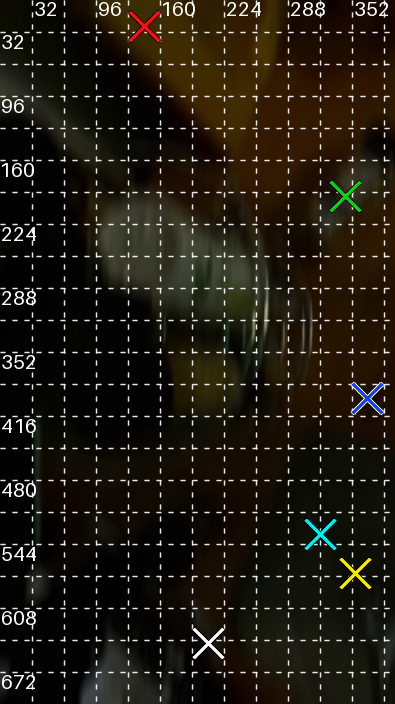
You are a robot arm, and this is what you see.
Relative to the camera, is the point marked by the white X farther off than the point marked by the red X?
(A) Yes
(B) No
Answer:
(A)
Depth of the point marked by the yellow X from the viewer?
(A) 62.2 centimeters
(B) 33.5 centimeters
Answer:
(B)
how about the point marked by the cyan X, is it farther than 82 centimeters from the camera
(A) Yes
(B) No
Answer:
(B)
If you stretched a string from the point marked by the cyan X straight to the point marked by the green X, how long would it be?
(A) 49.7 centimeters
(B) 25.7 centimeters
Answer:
(B)
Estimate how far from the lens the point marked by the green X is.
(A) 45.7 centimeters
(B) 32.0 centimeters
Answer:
(B)
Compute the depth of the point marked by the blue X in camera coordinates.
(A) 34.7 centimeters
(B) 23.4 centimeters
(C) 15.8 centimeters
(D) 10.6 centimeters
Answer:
(A)
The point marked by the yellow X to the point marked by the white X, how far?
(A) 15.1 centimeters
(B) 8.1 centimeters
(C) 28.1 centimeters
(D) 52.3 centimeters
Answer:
(A)
